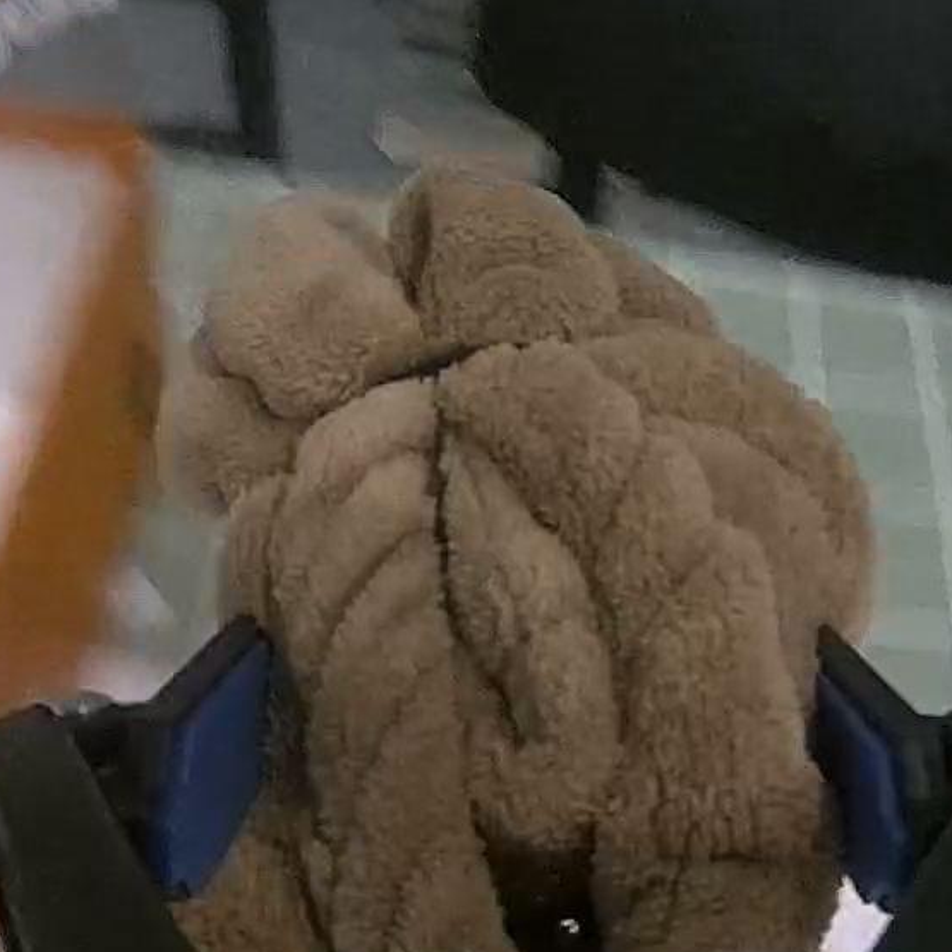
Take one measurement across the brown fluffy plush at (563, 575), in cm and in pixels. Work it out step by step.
Actual span ~ 7.1 cm
Endpoints: (226, 587), (874, 564)
Span in pixels = sqrt((874 - 226)**2 + (587 - 564)**2) = 648 px
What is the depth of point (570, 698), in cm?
11.4
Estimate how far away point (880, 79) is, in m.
0.54
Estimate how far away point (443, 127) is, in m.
1.78
